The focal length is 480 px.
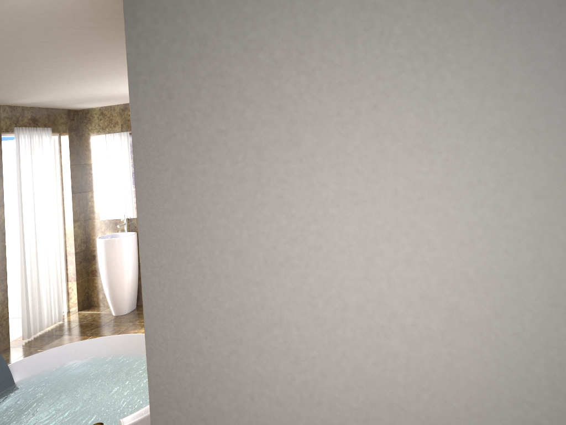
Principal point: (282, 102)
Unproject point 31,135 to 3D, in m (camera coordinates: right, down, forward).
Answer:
(-2.85, 0.38, 5.41)

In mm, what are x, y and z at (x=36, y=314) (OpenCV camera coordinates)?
(-2671, 2298, 5182)

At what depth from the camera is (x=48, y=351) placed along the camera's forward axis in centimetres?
415

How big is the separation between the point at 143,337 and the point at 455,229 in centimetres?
386

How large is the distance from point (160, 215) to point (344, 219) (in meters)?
0.61

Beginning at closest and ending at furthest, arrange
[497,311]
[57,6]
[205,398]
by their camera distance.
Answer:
[497,311] → [205,398] → [57,6]

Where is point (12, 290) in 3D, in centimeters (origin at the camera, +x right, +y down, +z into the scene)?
(-338, 235, 596)

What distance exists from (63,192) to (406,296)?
5635 millimetres

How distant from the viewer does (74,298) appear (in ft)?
19.3

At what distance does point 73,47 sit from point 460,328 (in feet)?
8.61

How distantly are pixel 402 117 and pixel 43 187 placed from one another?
206 inches

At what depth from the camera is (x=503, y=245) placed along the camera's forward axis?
1288 mm

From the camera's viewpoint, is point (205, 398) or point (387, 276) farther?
point (205, 398)

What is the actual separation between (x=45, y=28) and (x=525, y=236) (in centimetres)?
238

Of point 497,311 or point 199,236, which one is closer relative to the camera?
point 497,311

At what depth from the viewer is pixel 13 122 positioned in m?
5.25

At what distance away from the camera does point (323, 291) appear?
142 centimetres

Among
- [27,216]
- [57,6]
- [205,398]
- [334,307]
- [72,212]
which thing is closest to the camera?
[334,307]

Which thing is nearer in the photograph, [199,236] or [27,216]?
[199,236]

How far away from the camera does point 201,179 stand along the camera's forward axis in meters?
1.55

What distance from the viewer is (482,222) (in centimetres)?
131

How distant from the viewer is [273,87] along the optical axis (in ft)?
4.92

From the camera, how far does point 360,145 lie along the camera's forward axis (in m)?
1.41
